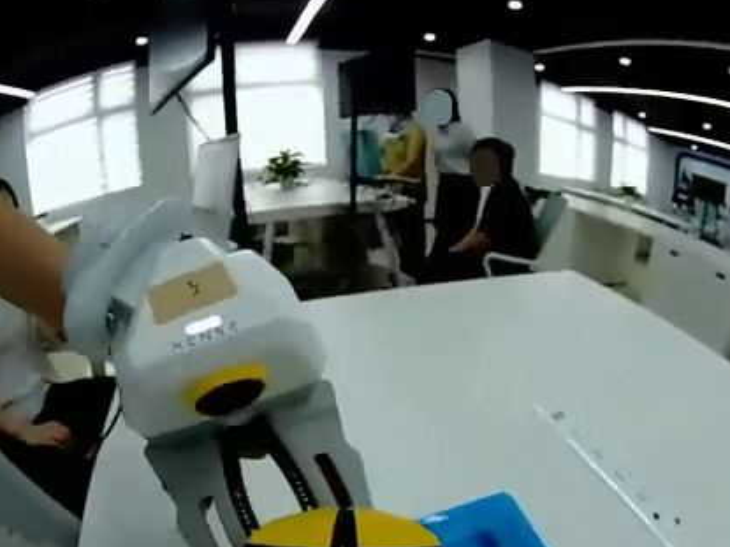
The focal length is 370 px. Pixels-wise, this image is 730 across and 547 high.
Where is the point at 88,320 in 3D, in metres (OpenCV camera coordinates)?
(-0.083, 0.011, 0.090)

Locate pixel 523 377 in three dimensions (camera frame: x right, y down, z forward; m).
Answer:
(0.243, 0.150, 0.514)

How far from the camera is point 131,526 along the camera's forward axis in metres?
0.25

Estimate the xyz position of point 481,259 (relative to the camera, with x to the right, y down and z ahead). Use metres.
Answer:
(0.611, -0.085, 1.903)

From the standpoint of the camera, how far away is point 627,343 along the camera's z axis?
60.9cm

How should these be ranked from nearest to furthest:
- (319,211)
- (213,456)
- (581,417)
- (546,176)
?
(213,456), (581,417), (319,211), (546,176)

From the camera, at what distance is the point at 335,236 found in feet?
9.34

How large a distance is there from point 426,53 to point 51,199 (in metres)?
5.01

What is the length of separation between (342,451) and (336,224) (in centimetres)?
270.7

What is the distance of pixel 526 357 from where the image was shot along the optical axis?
56.9cm

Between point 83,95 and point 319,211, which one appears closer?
point 319,211

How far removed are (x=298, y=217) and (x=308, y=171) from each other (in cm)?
233.8

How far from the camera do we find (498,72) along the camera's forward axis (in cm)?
345.1

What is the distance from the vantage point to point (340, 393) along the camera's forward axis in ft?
1.58

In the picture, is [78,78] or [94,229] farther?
[78,78]

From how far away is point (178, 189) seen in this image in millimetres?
3861

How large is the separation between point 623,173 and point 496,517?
6628mm

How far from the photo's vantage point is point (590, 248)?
2857 mm

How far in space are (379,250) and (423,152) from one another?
2.522ft

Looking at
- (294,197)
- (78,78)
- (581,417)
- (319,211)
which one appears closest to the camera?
(581,417)

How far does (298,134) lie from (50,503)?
436.3 centimetres

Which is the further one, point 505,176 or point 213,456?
point 505,176

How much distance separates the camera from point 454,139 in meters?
2.56
